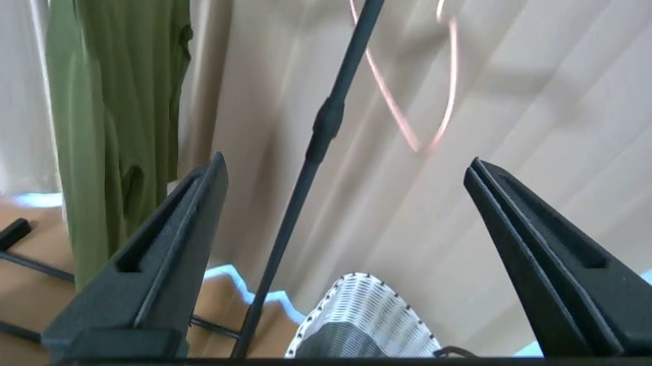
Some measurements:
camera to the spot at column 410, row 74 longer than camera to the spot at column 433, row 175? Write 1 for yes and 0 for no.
0
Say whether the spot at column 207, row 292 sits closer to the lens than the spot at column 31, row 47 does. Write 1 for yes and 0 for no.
0
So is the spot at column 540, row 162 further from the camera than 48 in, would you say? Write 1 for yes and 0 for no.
0
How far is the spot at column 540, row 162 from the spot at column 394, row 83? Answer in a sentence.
It's about 12.1 in.
